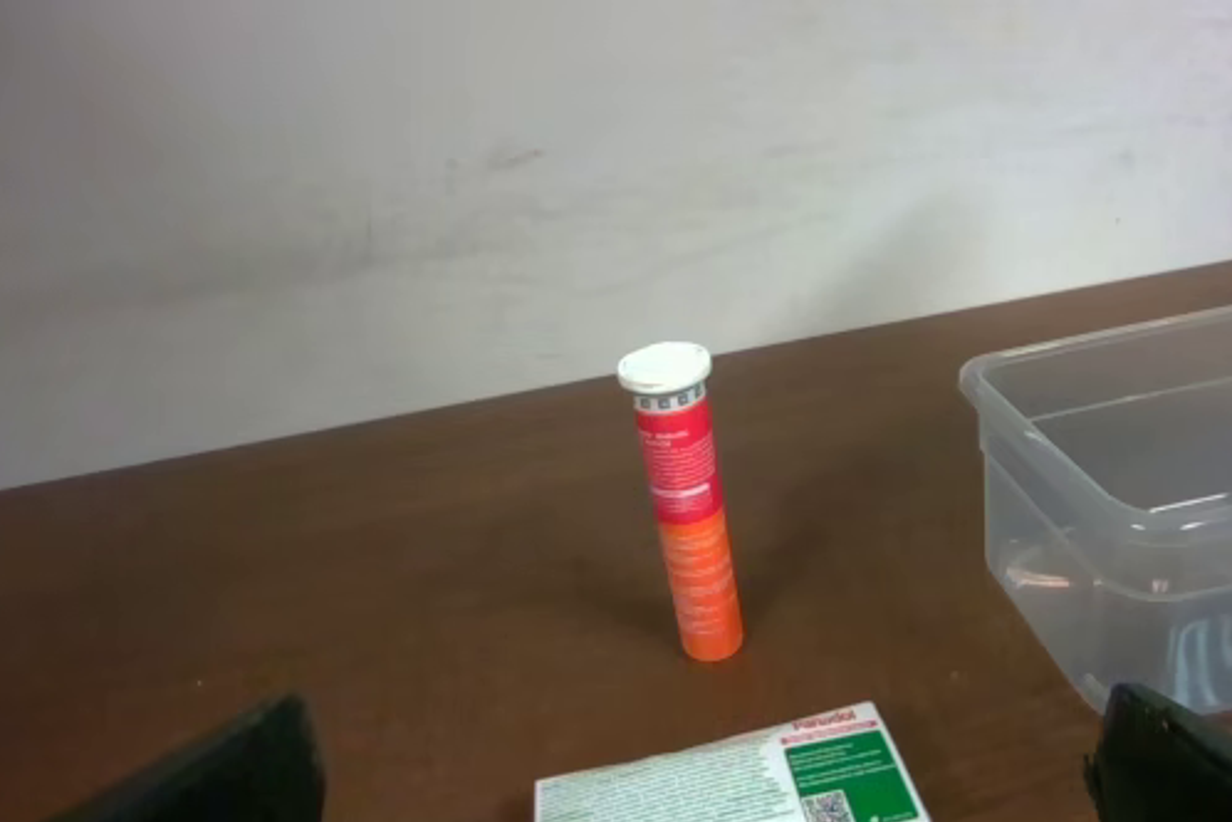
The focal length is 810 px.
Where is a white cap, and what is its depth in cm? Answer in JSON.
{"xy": [666, 367], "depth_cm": 28.5}
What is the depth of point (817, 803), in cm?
24.9
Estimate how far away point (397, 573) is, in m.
0.442
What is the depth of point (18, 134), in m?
0.513
